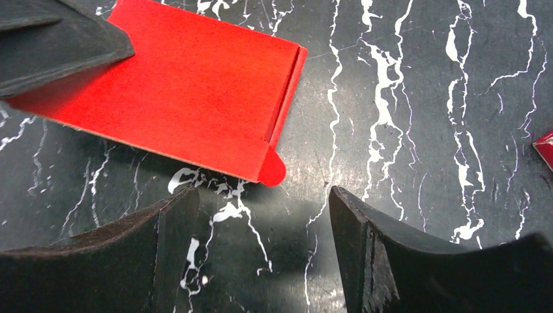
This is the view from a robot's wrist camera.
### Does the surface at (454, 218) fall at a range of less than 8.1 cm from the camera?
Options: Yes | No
No

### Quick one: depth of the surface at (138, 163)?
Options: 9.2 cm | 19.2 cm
19.2 cm

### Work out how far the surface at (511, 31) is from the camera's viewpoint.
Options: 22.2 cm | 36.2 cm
22.2 cm

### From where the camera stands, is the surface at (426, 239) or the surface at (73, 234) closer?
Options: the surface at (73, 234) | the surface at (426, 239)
the surface at (426, 239)

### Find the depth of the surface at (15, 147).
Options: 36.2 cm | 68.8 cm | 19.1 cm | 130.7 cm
19.1 cm

